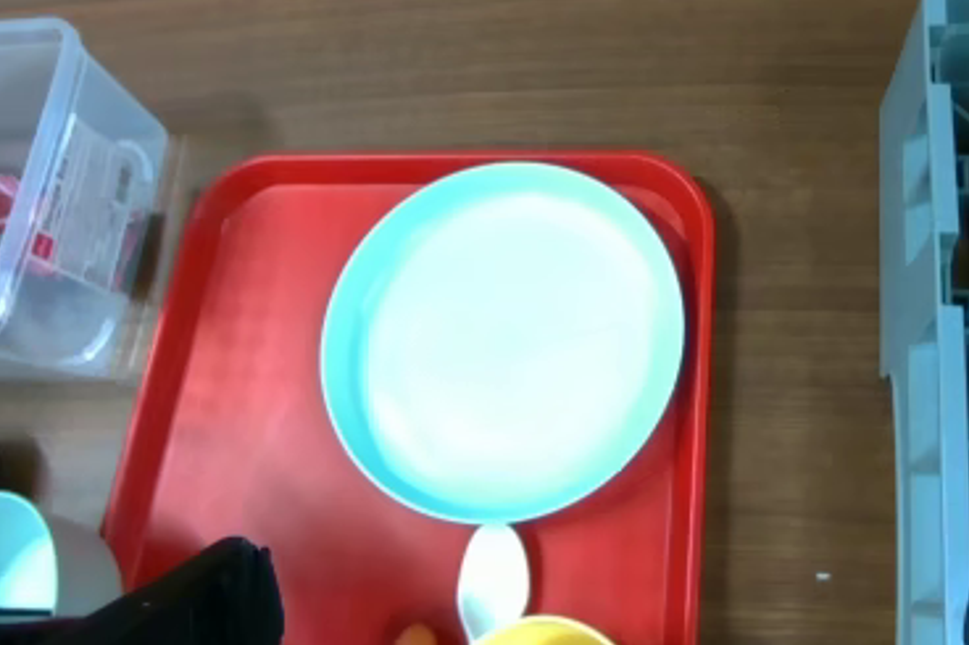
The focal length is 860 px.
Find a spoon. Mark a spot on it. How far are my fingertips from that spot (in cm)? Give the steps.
Where the fingertips would meet: at (610, 582), depth ~ 9.5 cm
Spoon: at (496, 559), depth ~ 39.1 cm
Ahead = object depth - fingertip depth = 39.1 - 9.5 = 29.6 cm
Right of the fingertips ~ -5.3 cm
Down from the fingertips ~ 9.9 cm
Distance = sqrt(ahead**2 + right**2 + down**2) = sqrt(29.6**2 + (-5.3)**2 + 9.9**2) = 31.7 cm
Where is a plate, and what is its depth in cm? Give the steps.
Pixel: (506, 306)
Opposite edges: (322, 343), (683, 343)
Span in the image = 683 - 322 = 361 px
Physical span ~ 18.4 cm
Depth = focal length * physical span / span in the image = 860 * 18.4 / 361 = 43.8 cm
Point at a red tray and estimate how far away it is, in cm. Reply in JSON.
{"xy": [238, 467], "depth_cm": 44.1}
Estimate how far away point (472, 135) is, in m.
0.49
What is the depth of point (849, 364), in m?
0.41
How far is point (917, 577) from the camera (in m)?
0.31
